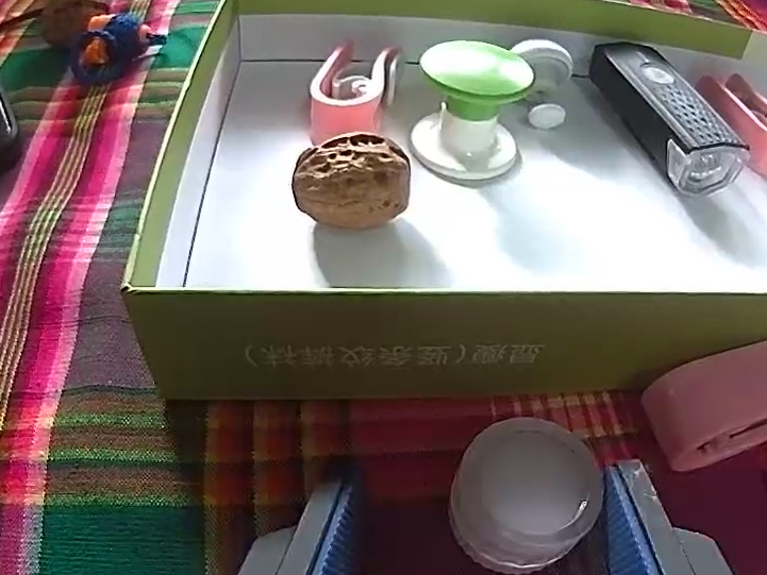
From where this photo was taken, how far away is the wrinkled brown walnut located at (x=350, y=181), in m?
0.152 m
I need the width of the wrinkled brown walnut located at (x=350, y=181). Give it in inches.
1.1 in
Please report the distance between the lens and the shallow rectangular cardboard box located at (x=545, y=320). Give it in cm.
12.5 cm
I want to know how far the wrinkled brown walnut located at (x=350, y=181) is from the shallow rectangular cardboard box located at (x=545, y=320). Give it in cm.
6.0 cm
